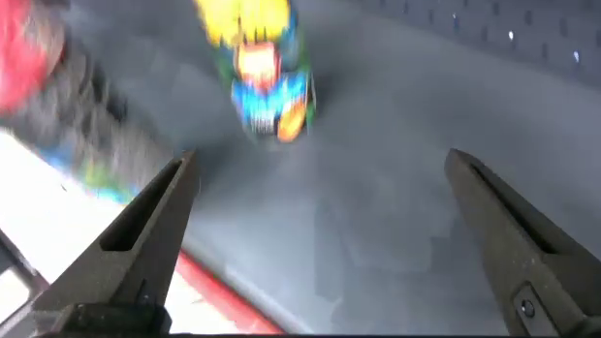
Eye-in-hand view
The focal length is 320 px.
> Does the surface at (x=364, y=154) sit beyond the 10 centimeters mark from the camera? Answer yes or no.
Yes
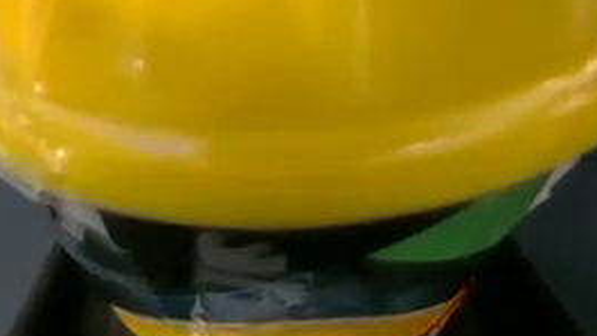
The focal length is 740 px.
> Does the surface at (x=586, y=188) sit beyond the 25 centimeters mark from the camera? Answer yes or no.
Yes
